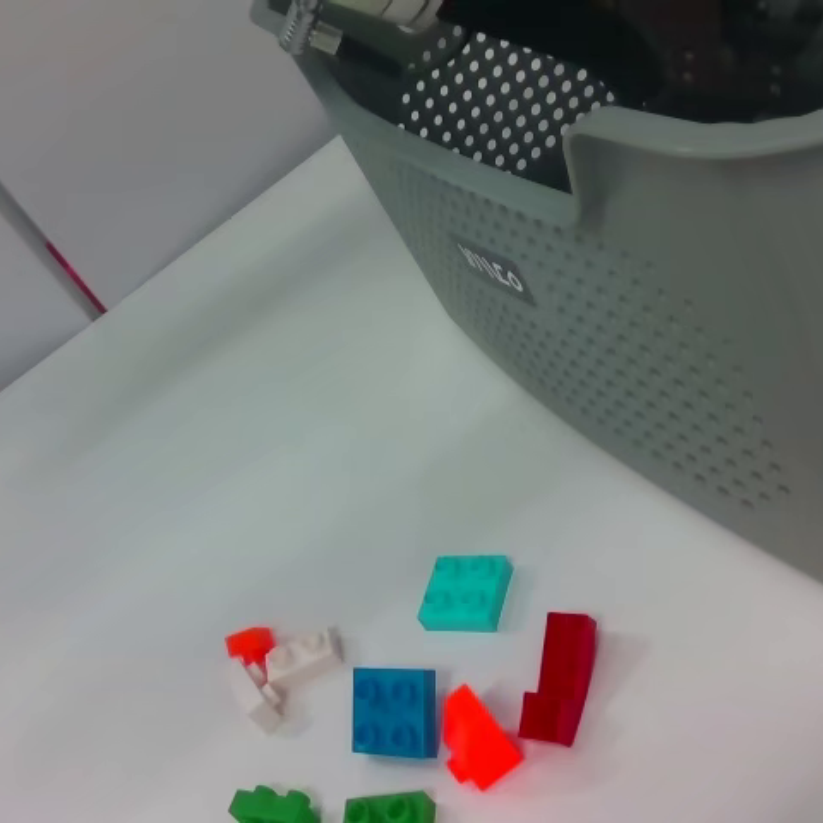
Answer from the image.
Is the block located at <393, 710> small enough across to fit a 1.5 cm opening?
no
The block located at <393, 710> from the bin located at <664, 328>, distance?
17.2 cm
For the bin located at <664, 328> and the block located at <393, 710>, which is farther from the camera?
the block
